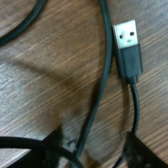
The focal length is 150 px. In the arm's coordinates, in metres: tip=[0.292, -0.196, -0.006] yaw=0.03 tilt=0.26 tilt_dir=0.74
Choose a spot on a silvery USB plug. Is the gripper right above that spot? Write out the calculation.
Silvery USB plug: at (127, 42)
Spot straight below the gripper: (91, 132)
Gap right in the image: about 0.020 m
Gap up in the image: about 0.057 m
Image right, in the arm's axes = (cos(yaw), sin(yaw)) = (cos(0.03), sin(0.03)) = (1.000, 0.030)
Image up, in the arm's axes = (-sin(yaw), cos(yaw)) = (-0.030, 1.000)
Move = gap right * image right + gap up * image up = 0.020 * (1.000, 0.030) + 0.057 * (-0.030, 1.000) = (0.018, 0.058) m
New position = tip + move = (0.292, -0.196) + (0.018, 0.058) = (0.310, -0.138) m
Length of the move = sqrt(0.018^2 + 0.058^2) = 0.061 m
Lined up (within 0.02 m)? 0.061 >= 0.02, so no
